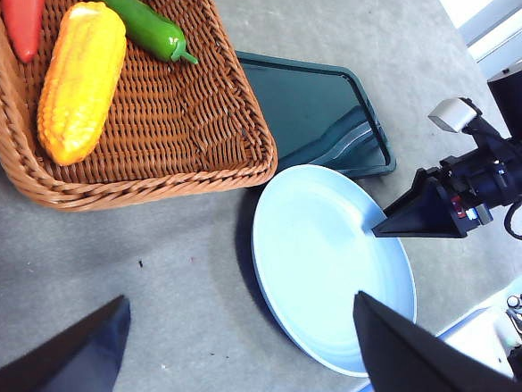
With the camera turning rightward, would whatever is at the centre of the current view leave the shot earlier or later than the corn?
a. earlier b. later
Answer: b. later
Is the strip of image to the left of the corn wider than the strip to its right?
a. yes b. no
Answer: b. no
